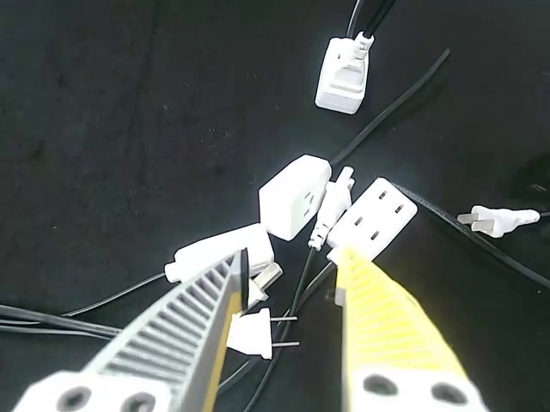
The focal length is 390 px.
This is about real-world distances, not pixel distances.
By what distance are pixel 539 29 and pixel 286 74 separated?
8.72 inches

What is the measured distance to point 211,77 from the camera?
273 mm

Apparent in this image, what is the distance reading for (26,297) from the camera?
0.687 feet

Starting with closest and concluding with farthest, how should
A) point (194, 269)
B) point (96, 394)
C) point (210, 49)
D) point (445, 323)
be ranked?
point (96, 394), point (194, 269), point (445, 323), point (210, 49)

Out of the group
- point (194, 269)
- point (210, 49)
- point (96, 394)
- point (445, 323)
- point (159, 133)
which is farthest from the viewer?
point (210, 49)

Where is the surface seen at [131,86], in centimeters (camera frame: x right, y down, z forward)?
(-9.0, -7.8, 26.4)

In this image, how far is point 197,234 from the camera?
230 millimetres

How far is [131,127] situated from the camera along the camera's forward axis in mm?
253

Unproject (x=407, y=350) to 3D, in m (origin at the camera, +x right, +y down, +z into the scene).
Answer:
(0.032, 0.033, 0.088)

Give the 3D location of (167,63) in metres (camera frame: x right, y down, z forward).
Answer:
(-0.069, -0.096, 0.274)

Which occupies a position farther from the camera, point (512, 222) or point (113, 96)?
point (113, 96)

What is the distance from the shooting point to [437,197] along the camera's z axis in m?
0.25

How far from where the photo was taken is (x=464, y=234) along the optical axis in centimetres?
24.5

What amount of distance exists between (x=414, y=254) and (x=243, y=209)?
10.7cm

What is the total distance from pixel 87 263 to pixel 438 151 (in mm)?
233

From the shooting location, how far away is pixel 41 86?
0.847 feet

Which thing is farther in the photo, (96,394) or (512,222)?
(512,222)

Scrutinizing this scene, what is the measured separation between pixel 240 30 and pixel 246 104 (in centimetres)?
6.6

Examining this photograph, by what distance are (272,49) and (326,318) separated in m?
0.19

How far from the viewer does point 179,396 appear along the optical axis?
7.3cm

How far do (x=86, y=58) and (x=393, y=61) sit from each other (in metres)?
0.22

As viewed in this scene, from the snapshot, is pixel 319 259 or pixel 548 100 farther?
pixel 548 100

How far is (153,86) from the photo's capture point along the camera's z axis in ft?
0.87
